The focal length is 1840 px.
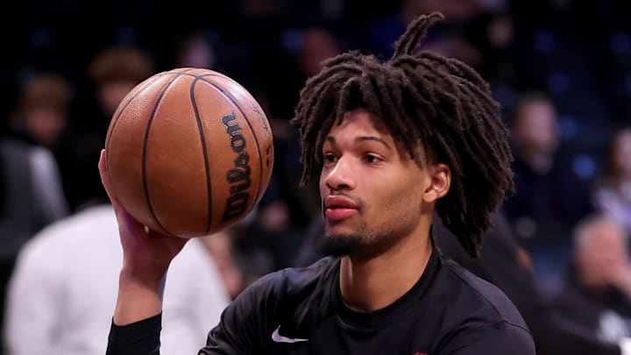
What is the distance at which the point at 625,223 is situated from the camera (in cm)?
1529

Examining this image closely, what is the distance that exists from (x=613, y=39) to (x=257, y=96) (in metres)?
7.72

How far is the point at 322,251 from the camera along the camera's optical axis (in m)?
4.45

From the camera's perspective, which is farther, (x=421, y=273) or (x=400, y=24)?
(x=400, y=24)

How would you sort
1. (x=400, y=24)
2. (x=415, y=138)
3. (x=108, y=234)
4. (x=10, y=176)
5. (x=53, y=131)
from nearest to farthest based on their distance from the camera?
(x=415, y=138)
(x=108, y=234)
(x=10, y=176)
(x=53, y=131)
(x=400, y=24)

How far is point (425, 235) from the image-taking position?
4703 mm

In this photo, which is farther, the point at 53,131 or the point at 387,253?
the point at 53,131

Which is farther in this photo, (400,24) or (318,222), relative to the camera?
(400,24)

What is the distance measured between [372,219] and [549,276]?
377 inches

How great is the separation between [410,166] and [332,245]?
0.28 meters

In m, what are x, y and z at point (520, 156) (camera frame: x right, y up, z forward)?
(1.64, 0.17, 14.75)

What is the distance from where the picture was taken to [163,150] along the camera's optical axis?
4.41 m

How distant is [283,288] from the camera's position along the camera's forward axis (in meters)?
4.84

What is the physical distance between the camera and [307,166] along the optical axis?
488 centimetres

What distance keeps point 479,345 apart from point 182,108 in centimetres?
95

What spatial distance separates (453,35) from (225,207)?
11955 mm

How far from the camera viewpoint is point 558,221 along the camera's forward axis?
15.1 metres

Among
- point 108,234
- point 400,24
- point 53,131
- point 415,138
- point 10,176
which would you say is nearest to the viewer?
point 415,138

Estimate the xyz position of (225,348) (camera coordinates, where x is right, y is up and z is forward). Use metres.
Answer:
(-0.23, -0.44, 4.73)

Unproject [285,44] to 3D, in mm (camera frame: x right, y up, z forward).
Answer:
(-281, 1238, 17109)

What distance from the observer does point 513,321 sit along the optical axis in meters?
4.35

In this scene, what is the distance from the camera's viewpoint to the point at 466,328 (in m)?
4.26

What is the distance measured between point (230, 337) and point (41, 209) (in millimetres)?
5741
